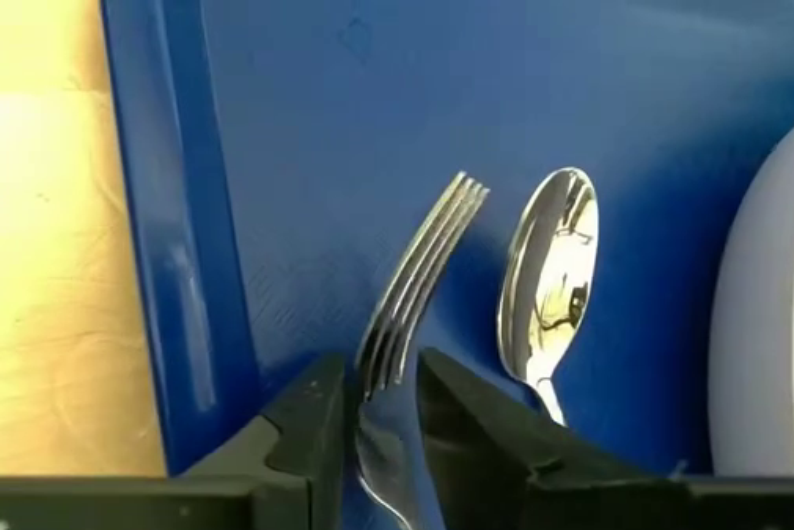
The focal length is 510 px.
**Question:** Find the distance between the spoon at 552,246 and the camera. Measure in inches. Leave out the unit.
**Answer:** 4.8

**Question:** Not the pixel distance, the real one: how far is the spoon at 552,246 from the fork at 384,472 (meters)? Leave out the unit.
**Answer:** 0.066

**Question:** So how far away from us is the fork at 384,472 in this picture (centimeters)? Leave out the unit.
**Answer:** 11.3

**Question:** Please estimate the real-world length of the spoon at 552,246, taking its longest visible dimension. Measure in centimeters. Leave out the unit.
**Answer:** 5.3

